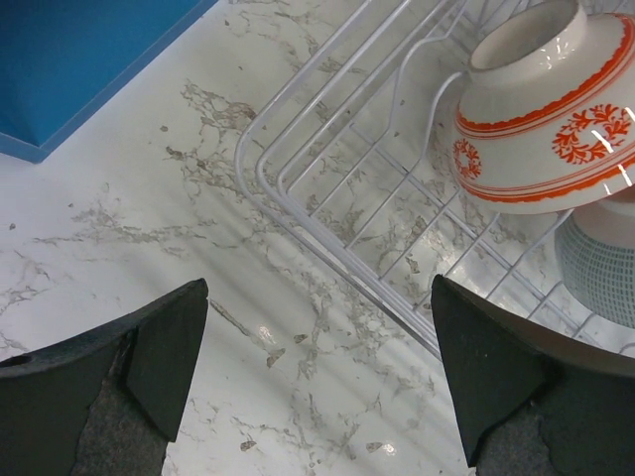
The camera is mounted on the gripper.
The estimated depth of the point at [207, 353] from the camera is 25.9 cm.
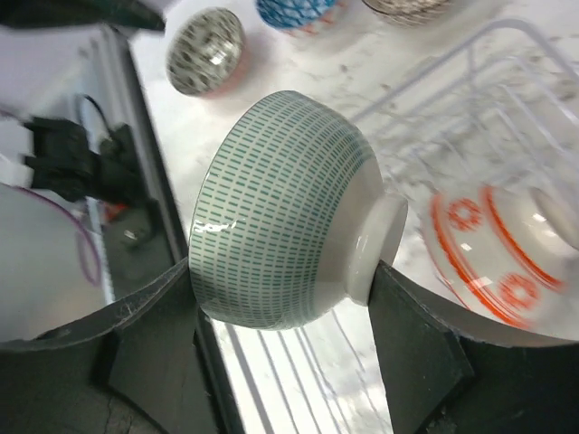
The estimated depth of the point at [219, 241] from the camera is 12.0 cm.
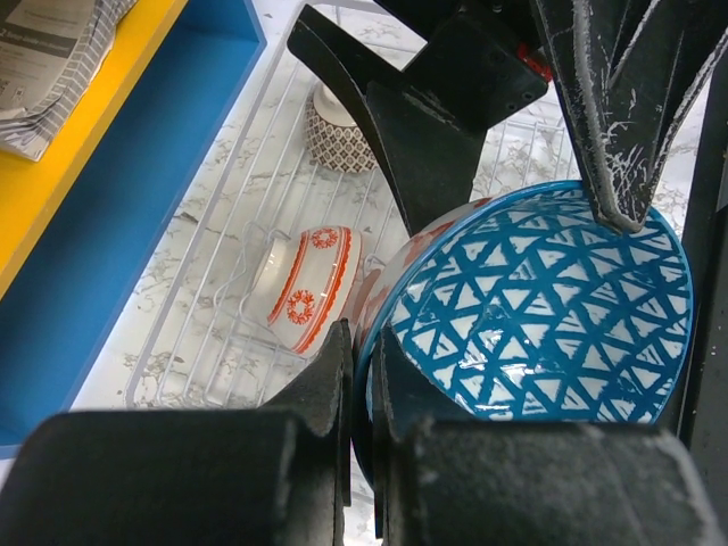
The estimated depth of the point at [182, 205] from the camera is 48.8 cm.
